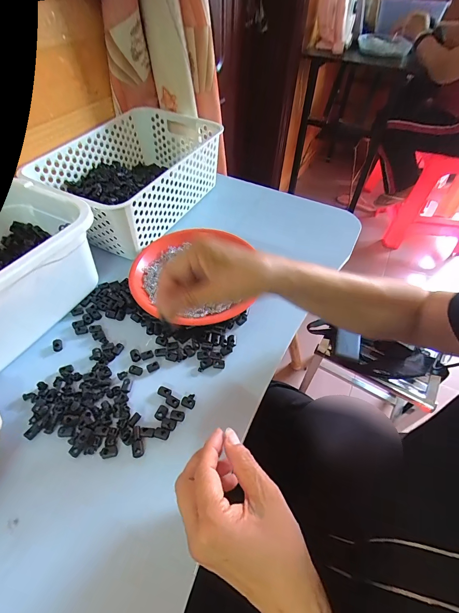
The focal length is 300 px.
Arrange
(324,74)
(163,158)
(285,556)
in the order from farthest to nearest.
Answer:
(324,74) > (163,158) > (285,556)

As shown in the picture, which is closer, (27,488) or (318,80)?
(27,488)

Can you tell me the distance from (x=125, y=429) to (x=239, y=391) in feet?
0.44

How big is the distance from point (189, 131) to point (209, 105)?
0.223 ft

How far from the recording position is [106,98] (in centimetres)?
54.7

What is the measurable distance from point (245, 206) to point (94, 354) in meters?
0.45

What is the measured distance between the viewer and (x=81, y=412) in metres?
0.33

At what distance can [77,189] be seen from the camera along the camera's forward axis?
509mm

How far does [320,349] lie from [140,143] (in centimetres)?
67.5

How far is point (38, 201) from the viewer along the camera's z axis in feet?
1.38

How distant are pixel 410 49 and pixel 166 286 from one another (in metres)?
1.45

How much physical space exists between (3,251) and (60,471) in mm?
329

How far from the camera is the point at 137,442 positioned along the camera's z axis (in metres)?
0.32

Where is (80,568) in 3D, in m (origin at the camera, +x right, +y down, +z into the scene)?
(-0.126, 0.221, 0.255)

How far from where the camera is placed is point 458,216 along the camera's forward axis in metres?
1.52

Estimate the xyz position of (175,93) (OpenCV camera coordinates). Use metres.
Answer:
(-0.102, -0.399, 0.567)

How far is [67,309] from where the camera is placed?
1.358 ft

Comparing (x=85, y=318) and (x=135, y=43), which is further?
(x=135, y=43)

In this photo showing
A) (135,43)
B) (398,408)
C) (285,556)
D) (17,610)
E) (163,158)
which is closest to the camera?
(285,556)

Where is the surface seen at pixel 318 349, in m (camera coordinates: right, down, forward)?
(0.252, 0.122, 0.854)

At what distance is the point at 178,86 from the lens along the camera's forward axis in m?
0.56

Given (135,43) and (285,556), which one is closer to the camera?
(285,556)

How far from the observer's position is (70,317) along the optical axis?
1.377 feet
